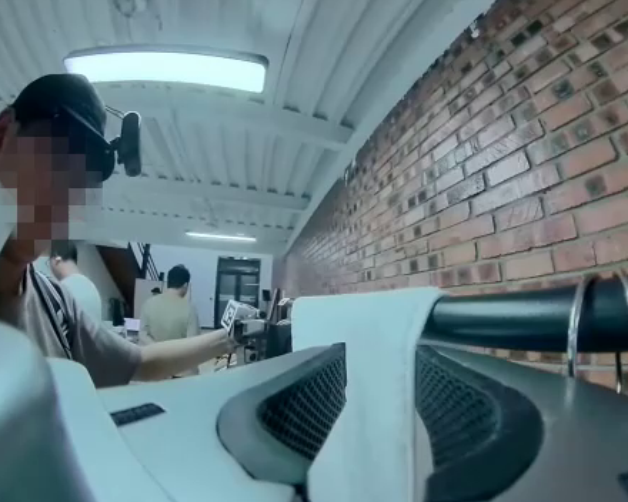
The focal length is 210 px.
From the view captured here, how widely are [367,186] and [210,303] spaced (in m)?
5.793

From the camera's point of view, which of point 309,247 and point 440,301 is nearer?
point 440,301

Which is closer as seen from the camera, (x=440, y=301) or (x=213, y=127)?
(x=440, y=301)

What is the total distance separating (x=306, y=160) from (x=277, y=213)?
4.777ft

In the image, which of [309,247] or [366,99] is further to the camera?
[309,247]

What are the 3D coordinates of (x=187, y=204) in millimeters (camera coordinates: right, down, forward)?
(-1894, -654, 3149)

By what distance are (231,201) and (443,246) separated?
265.0cm

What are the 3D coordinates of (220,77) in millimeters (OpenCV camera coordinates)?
(-481, -778, 853)

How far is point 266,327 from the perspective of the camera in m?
0.475

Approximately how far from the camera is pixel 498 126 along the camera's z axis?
1.190 ft

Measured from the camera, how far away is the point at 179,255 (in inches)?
218.33

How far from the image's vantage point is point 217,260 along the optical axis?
5814 millimetres

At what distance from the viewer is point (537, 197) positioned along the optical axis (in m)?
0.284

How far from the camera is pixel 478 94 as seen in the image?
412 mm

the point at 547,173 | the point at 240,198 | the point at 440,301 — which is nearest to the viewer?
the point at 440,301

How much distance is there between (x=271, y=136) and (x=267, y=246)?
2489 millimetres

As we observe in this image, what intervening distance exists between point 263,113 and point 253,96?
5.67 inches

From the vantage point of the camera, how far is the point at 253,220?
12.300 feet

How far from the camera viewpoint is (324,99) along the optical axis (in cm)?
134.6

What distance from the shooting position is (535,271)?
0.941 feet

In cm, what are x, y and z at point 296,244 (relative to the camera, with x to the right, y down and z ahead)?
(-25.7, -9.0, 317.5)

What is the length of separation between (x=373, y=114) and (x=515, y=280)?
1149mm

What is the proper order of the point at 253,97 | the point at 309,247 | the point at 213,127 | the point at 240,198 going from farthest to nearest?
the point at 240,198, the point at 309,247, the point at 213,127, the point at 253,97
